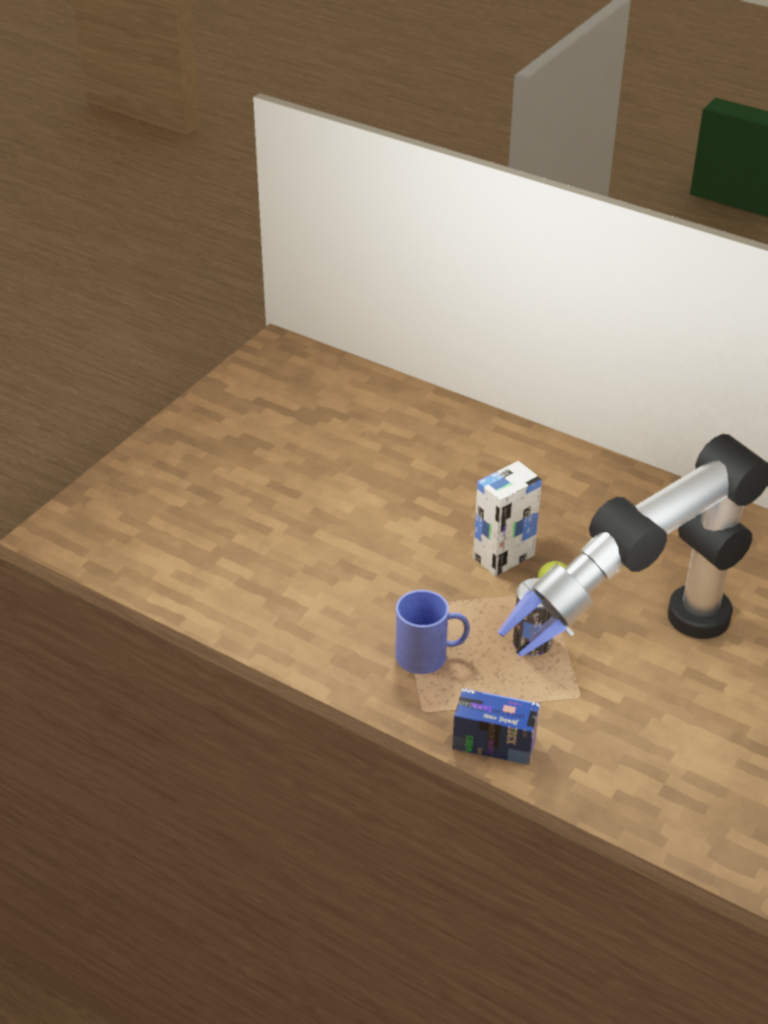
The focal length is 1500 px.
distance from camera to the mug near (424, 631)? (Unit: feet) Just the number. 7.8
Say how far the mug near (424, 631) is from the box near (495, 726). (Unit: feet) Just the number. 0.7
From where this photo was taken, how far away is the spot at pixel (33, 115)? (Unit: feet) Just the number. 18.0
Of the spot at pixel (451, 165) and the box near (495, 726), which one is farther from the camera? spot at pixel (451, 165)
The spot at pixel (735, 6) and the spot at pixel (682, 617): distance? (Unit: feet) Just the number. 14.8
